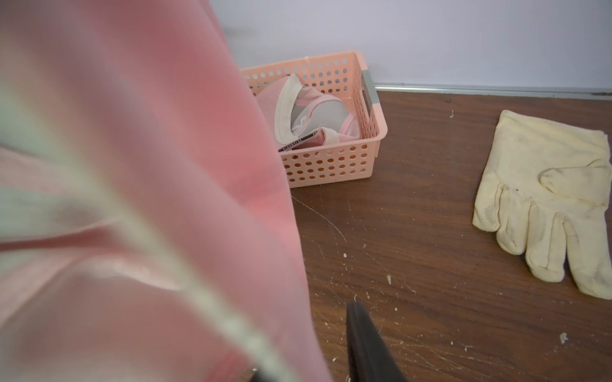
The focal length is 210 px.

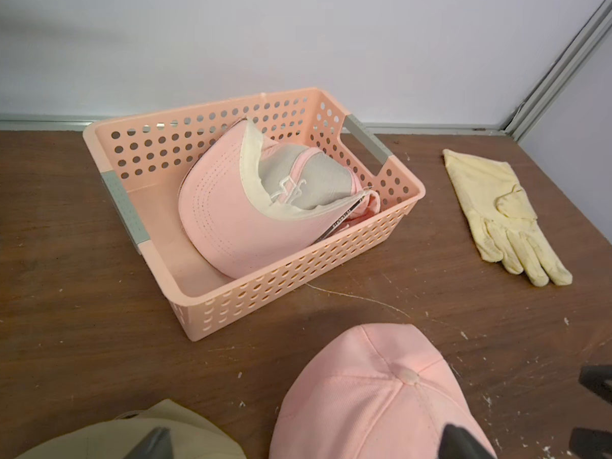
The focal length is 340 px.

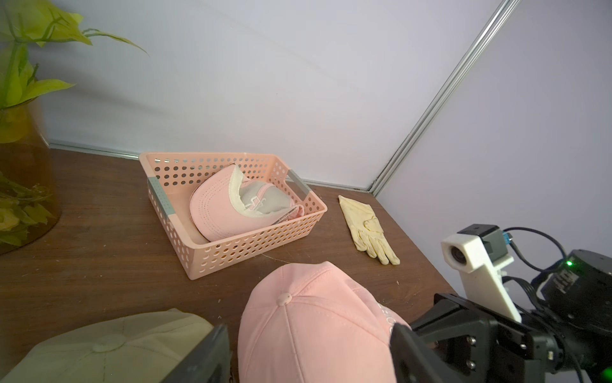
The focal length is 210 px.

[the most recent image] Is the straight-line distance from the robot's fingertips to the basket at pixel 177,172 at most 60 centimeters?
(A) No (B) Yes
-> B
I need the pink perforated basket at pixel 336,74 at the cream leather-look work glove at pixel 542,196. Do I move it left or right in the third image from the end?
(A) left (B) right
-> B
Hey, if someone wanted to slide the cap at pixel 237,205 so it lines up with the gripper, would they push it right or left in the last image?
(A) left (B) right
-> B
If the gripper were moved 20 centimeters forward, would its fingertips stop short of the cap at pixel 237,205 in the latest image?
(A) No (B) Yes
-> B
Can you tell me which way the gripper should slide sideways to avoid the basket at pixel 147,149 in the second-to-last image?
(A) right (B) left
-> A
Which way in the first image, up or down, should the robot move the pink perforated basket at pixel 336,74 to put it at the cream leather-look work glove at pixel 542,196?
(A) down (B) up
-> A
